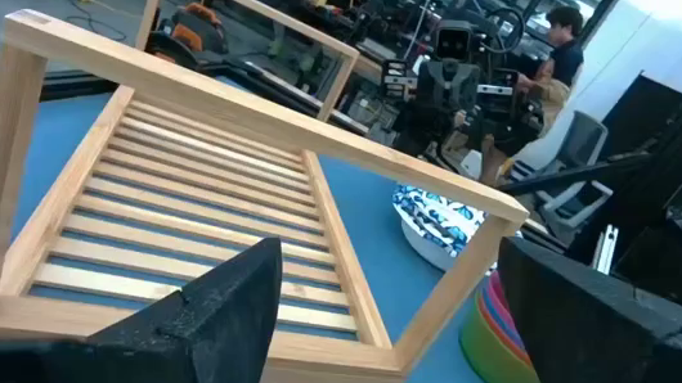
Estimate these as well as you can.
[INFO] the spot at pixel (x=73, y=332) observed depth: 0.203 m.
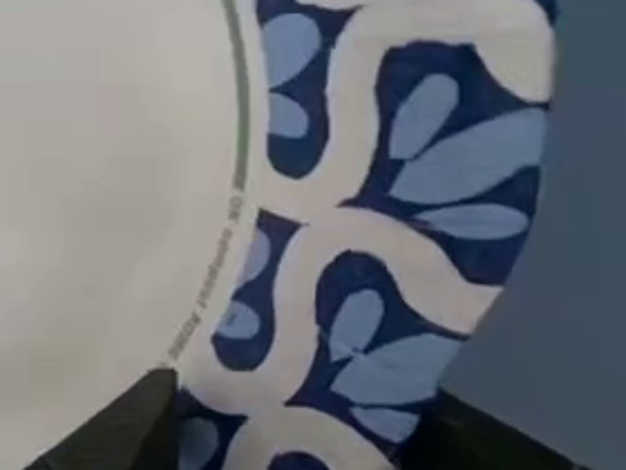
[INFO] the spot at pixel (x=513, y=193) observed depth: 0.089 m.
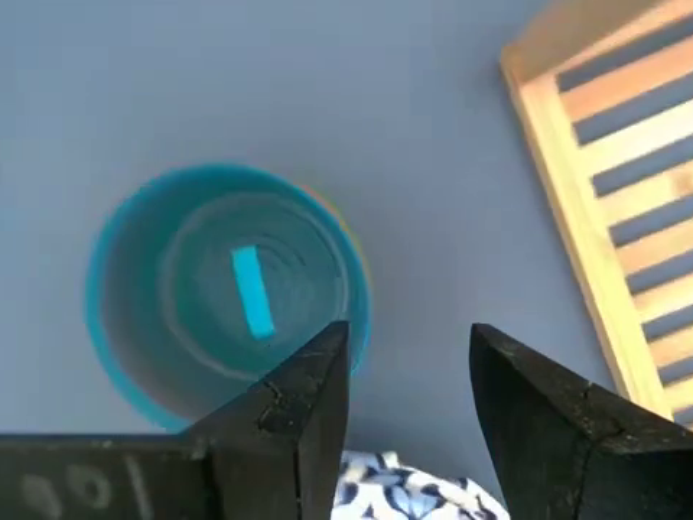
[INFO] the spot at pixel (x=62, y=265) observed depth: 0.252 m.
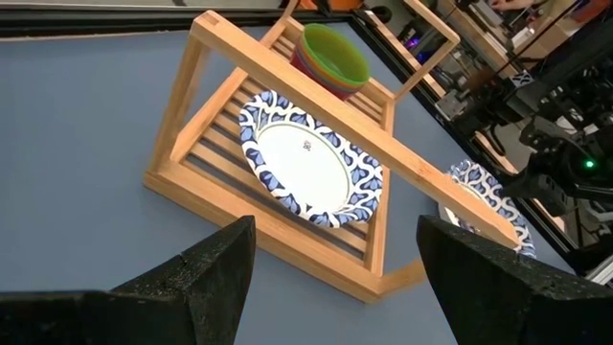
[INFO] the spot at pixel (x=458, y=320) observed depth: 0.083 m.
